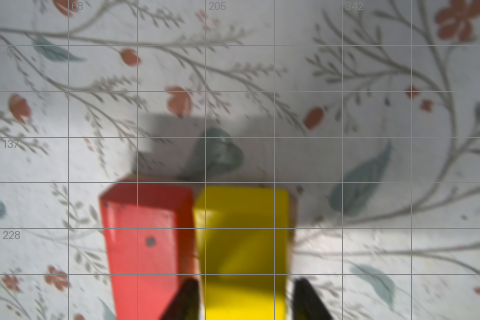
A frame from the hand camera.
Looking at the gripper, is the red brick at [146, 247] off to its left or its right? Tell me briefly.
Left, judging by the image.

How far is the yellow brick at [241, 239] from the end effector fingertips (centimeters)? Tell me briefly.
Close to 2.5 cm.

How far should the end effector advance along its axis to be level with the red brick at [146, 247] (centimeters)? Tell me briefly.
Approximately 0.5 cm.

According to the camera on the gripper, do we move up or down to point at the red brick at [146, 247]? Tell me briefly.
Up, in its own frame.

